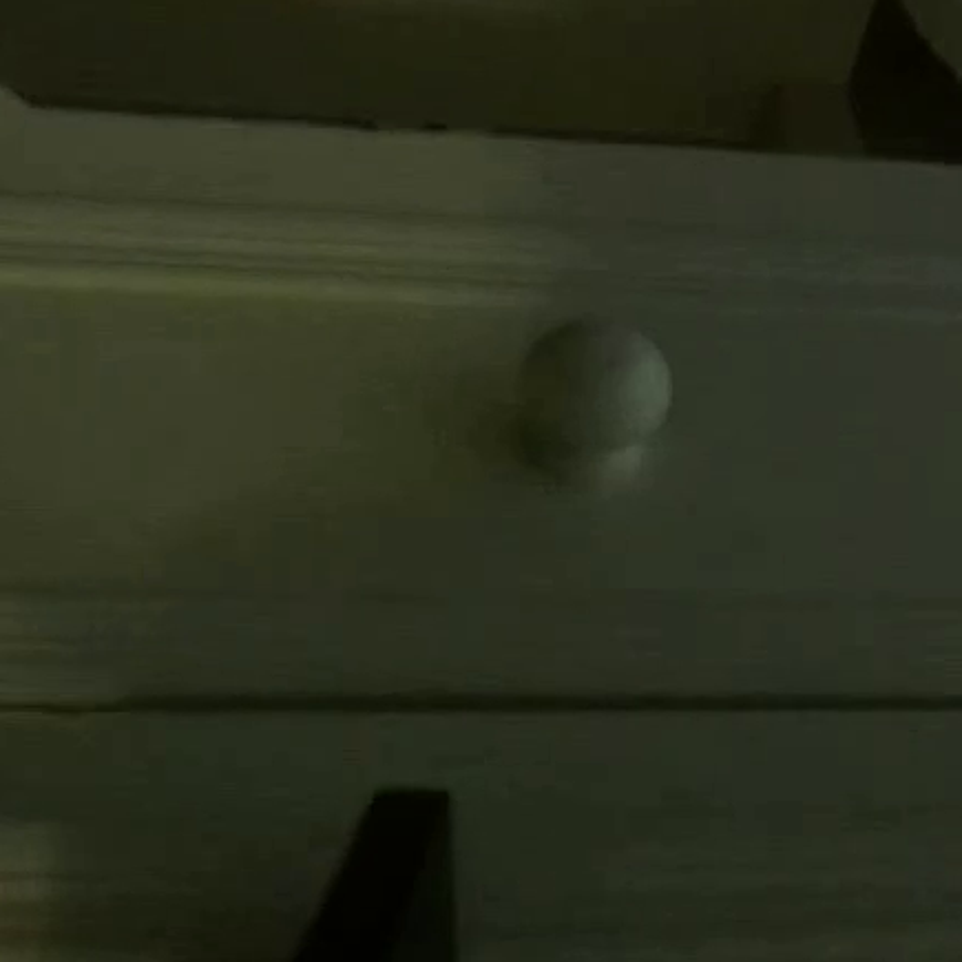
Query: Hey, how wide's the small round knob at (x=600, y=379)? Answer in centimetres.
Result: 1.8 cm wide.
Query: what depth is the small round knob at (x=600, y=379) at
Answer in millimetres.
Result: Estimated at 197 mm.
